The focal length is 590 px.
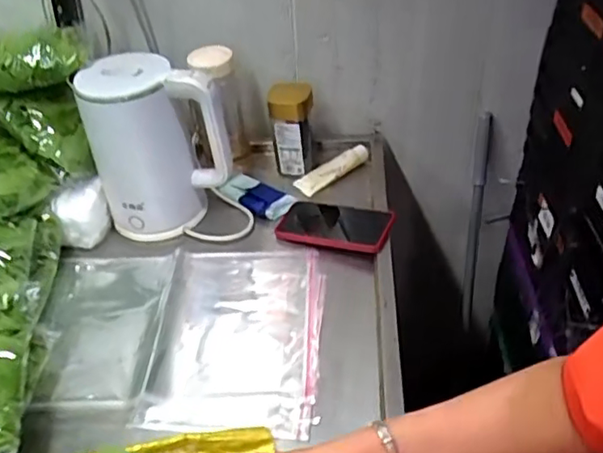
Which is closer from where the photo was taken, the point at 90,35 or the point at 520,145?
the point at 90,35

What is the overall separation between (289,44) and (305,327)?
48.4 centimetres

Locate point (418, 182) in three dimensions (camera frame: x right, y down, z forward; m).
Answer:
(0.204, -0.077, 1.024)

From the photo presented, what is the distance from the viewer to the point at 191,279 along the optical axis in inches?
31.26

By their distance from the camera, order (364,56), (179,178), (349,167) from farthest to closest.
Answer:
(364,56)
(349,167)
(179,178)

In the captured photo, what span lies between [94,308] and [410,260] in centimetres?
62.3

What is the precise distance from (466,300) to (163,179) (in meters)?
0.70

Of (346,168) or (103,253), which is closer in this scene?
(103,253)

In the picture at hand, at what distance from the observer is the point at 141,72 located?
2.445 feet

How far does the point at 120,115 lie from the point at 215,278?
24.7 cm

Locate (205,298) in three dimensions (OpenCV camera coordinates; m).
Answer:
(-0.126, 0.095, 0.772)

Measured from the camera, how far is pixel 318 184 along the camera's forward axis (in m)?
0.93

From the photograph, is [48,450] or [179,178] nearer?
[48,450]

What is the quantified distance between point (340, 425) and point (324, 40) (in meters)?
0.61

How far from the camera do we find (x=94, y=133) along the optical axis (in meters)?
0.76

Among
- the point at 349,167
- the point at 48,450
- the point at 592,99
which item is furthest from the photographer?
the point at 349,167

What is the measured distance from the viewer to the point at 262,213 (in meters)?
0.88

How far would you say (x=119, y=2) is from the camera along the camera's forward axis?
2.860 feet

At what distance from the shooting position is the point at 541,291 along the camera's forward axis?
3.112ft

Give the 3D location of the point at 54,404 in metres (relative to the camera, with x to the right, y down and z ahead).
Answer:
(-0.276, 0.199, 0.656)

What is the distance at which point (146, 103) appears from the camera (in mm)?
752

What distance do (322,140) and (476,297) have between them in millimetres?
482

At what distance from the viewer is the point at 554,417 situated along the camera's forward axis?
0.41 m
